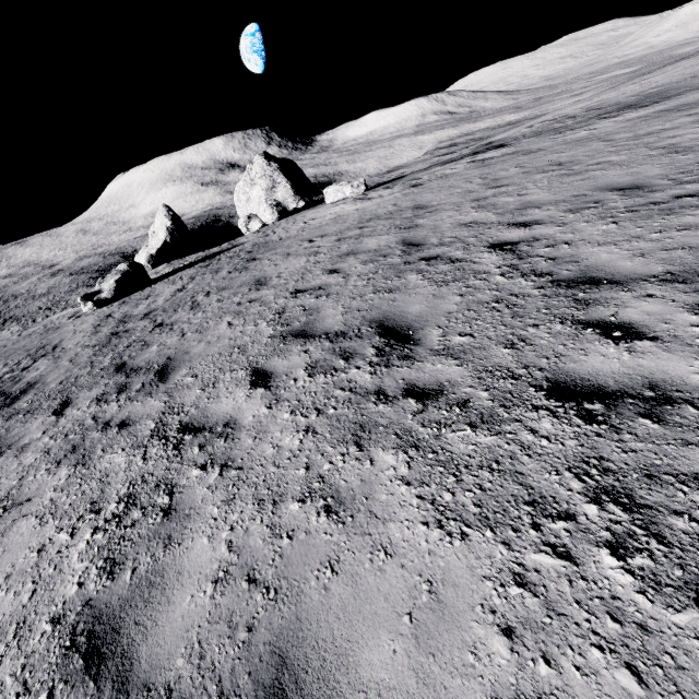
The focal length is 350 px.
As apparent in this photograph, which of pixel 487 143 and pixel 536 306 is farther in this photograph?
pixel 487 143

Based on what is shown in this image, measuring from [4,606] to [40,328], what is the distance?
1765 centimetres

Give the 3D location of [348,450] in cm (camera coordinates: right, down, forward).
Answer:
(0, 92, 318)

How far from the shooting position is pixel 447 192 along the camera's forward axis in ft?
39.0

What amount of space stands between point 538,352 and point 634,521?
1.81 metres

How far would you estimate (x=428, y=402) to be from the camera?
3402 millimetres

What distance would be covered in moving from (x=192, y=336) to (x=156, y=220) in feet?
106

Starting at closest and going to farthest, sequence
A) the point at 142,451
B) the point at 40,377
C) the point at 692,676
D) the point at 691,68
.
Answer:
the point at 692,676
the point at 142,451
the point at 40,377
the point at 691,68

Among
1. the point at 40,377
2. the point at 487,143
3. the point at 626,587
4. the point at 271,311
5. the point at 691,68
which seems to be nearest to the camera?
the point at 626,587

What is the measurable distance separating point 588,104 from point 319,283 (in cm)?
2414

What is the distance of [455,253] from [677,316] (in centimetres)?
379

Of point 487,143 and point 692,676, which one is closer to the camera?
point 692,676

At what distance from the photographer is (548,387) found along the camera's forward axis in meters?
3.11

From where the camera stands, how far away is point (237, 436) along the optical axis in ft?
12.6

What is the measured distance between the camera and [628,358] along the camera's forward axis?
3102mm

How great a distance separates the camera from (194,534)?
2.88 m

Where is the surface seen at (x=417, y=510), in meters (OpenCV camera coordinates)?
(0.49, 1.15, 2.49)

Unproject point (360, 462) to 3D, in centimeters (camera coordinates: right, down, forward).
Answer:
(10, 98, 302)

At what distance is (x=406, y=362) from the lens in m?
4.09

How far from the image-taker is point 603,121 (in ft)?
45.6

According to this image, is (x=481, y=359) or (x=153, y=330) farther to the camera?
(x=153, y=330)

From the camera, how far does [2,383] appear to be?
353 inches

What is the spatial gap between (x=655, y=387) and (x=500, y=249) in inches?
156
